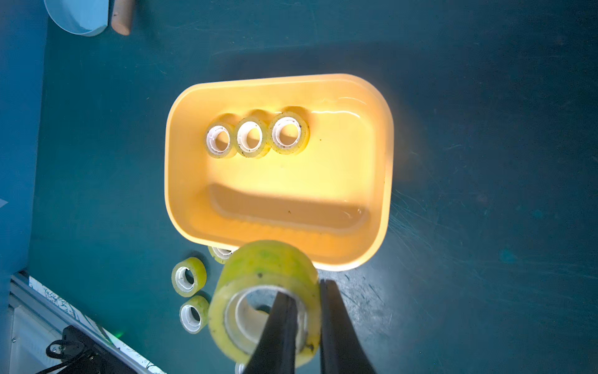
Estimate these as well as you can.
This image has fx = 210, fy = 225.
Pixel (x=447, y=282) is how far from the camera in mm? Reply in plain English.
Answer:
Maybe 220 millimetres.
Under 100 millimetres from the camera, the held tape roll near (x=264, y=269)? Answer yes or no.
Answer:
yes
what depth is pixel (x=124, y=309) at
In mm, please. Reply in plain English.
Answer:
Looks like 368 millimetres.
Please report the distance between the lens and pixel (x=194, y=145). In mm, please. Reply in plain English.
Answer:
I'd say 267 millimetres.
How far back from the lens is pixel (x=174, y=14) in mm? Reply in plain English.
Answer:
It's roughly 316 millimetres from the lens.
What's the camera's distance to pixel (x=97, y=159) in mm? Reply in plain English.
Answer:
Pixel (x=97, y=159) sits about 377 millimetres away.
